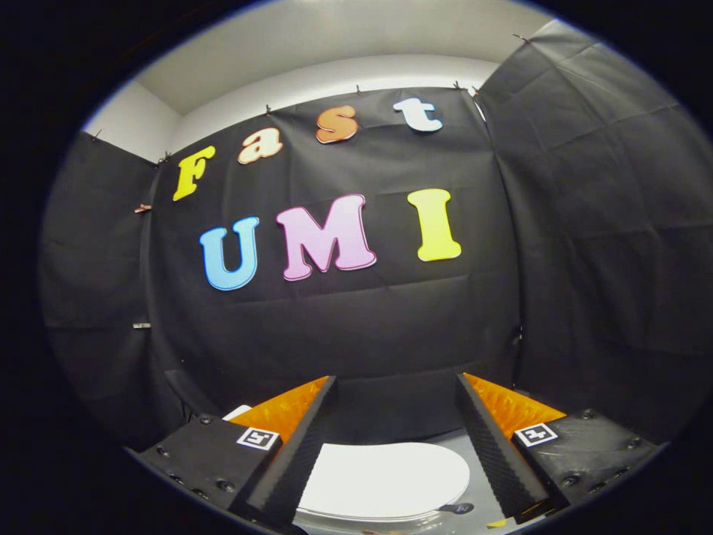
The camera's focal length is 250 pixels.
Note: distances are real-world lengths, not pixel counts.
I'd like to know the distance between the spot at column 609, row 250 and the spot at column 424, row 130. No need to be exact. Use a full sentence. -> The distance from the spot at column 609, row 250 to the spot at column 424, row 130 is 35 inches.
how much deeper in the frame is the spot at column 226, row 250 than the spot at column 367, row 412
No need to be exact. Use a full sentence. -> The spot at column 226, row 250 sits deeper in the scene than the spot at column 367, row 412, by 6 inches.
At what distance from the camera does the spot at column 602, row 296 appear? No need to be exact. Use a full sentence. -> The spot at column 602, row 296 is at a depth of 17 inches.
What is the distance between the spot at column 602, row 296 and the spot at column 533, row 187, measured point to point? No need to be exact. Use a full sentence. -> Taking depth into account, the spot at column 602, row 296 and the spot at column 533, row 187 are 20 inches apart.
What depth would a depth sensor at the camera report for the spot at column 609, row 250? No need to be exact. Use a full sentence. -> In this image, the depth of the spot at column 609, row 250 is roughly 16 inches.
